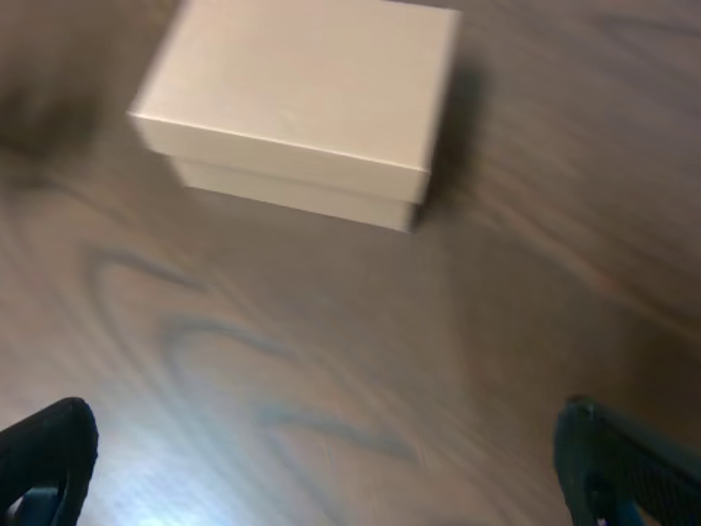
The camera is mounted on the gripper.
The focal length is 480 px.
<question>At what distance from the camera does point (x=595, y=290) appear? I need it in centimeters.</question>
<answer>Around 36.9 cm</answer>
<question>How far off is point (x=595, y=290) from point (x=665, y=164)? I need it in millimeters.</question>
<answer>Around 131 mm</answer>
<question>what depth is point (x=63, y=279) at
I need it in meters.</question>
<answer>Around 0.372 m</answer>
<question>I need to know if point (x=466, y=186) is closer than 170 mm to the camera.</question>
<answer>No</answer>
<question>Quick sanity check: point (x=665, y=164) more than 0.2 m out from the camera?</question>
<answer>Yes</answer>
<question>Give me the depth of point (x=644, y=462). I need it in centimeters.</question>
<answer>Around 7.1 cm</answer>
